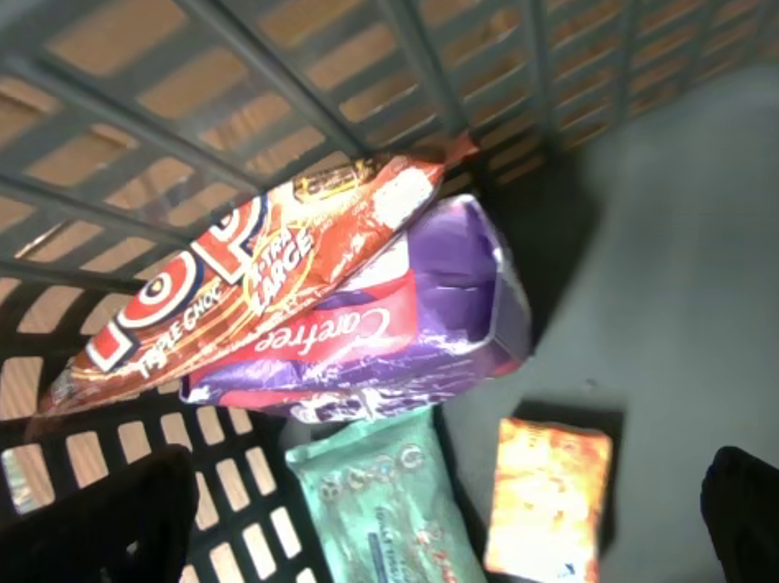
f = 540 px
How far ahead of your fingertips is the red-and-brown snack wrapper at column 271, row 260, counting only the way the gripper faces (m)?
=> about 0.102 meters
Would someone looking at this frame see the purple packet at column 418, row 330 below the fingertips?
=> no
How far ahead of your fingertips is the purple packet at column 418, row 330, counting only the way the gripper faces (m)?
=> about 0.088 meters
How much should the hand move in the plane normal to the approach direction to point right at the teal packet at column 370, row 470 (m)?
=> left: 0.040 meters, then down: 0.140 meters
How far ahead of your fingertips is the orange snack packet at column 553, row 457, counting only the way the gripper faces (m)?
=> about 0.127 meters
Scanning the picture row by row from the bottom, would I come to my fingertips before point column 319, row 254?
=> yes
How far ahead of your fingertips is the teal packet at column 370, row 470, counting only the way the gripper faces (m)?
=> about 0.142 meters
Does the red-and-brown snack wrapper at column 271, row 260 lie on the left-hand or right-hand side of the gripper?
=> left
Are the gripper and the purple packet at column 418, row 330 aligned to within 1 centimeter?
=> no
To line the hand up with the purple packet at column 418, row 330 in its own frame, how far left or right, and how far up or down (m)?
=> left: 0.009 meters, then down: 0.022 meters
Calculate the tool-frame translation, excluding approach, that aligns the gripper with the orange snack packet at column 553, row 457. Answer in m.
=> right: 0.053 meters, then down: 0.116 meters
